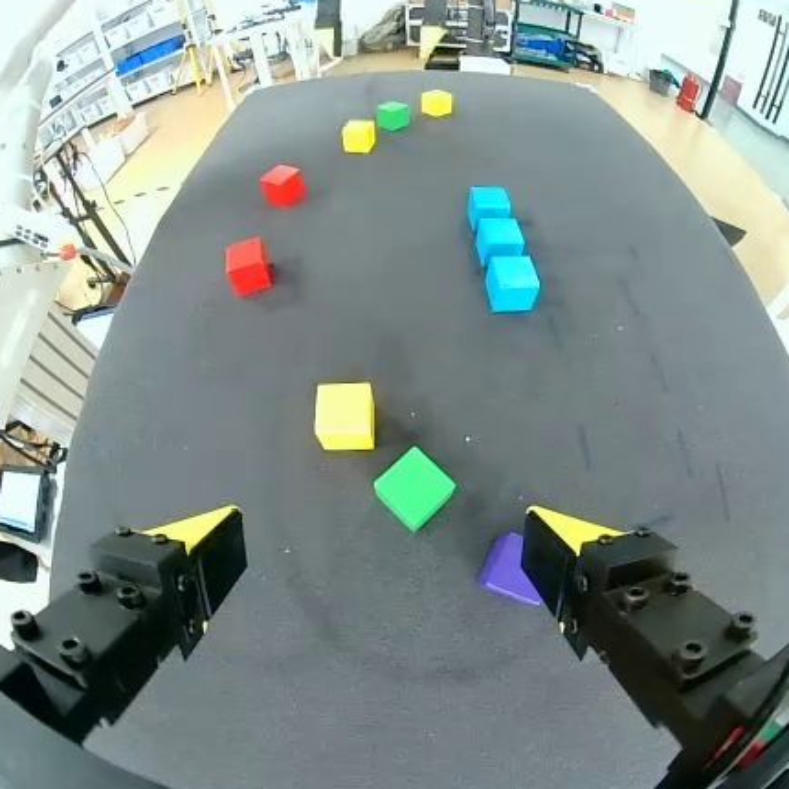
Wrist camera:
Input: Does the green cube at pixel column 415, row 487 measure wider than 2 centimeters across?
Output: Yes.
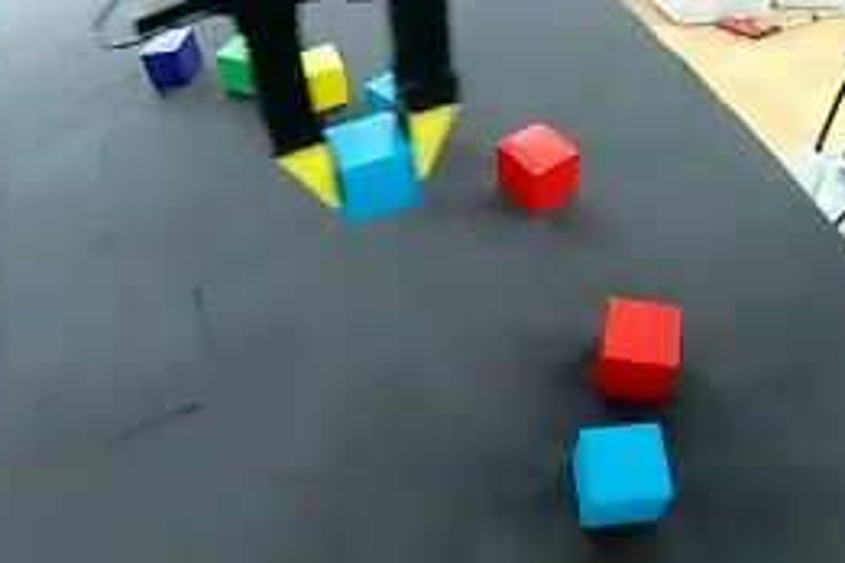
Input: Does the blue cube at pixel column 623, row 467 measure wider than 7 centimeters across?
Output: No.
